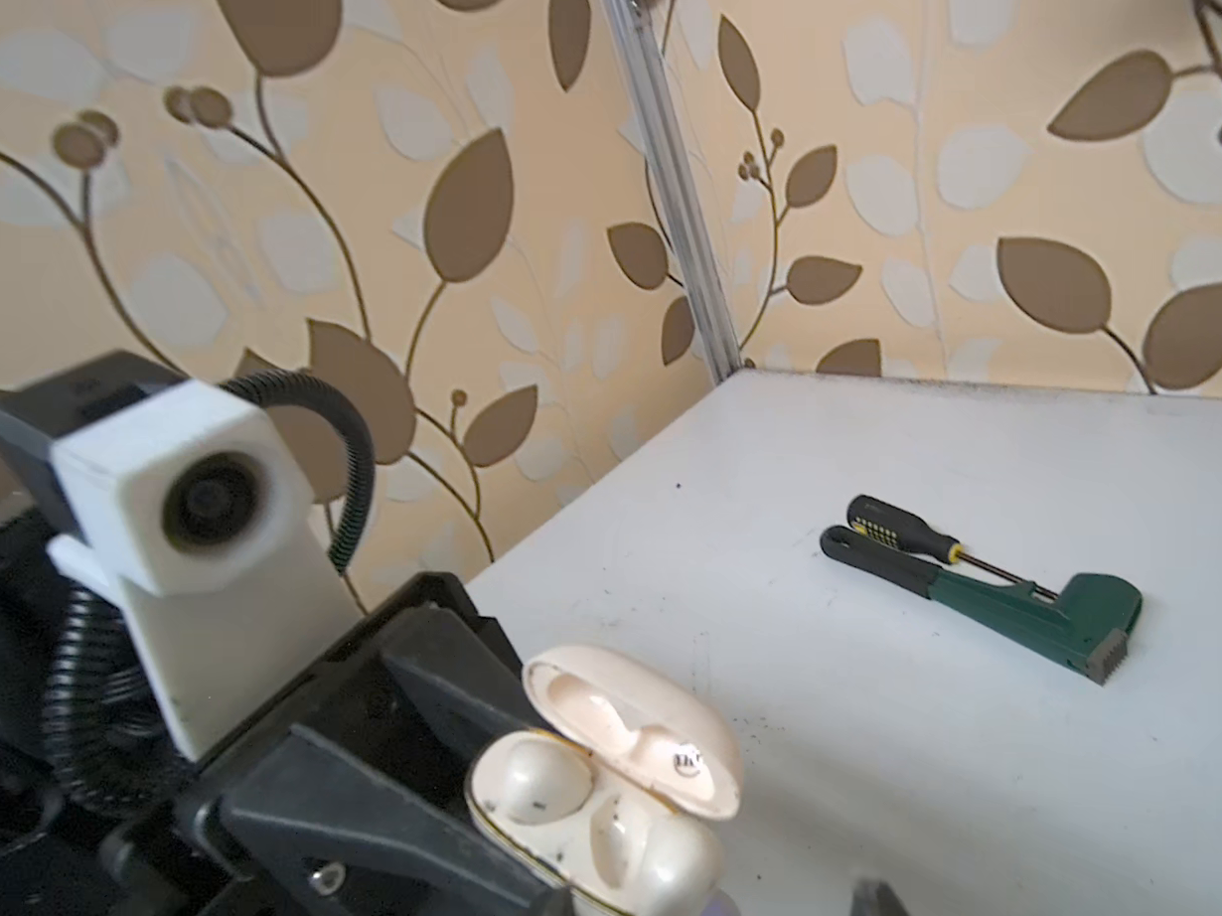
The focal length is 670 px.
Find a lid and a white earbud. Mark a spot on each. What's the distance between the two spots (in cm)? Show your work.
Lid: pixel (619, 710), depth ≈ 14.3 cm
White earbud: pixel (545, 789), depth ≈ 13.5 cm
Offset across the image ≈ 1.9 cm
Depth offset = 14.3 - 13.5 = 0.8 cm
Distance = √(offset across the image² + depth offset²) = √(1.9² + 0.8²) = 2.1 cm
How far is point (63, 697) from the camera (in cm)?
15.9
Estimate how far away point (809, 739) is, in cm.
40.1
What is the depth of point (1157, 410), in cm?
54.8
